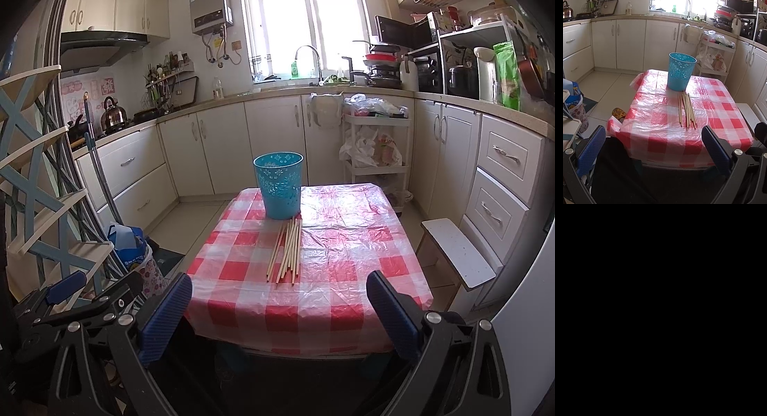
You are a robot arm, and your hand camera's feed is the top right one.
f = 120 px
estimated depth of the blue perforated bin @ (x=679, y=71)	51 cm
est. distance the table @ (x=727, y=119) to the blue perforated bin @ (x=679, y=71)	29 cm
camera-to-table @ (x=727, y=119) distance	45 cm
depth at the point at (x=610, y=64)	141 cm
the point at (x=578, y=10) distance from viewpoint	106 cm
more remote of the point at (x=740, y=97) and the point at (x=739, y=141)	the point at (x=740, y=97)
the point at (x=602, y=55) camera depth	133 cm
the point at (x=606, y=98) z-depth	108 cm
